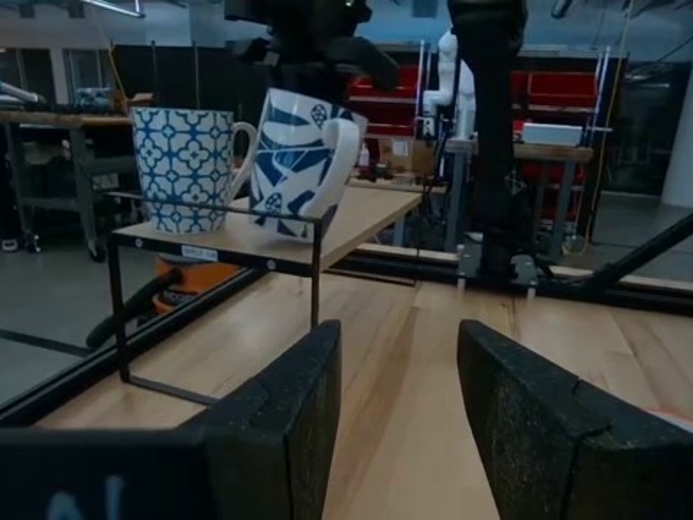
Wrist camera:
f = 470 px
Right now, the blue-and-white patterned mug near <184, 137> is 0.34 m from the gripper tips.
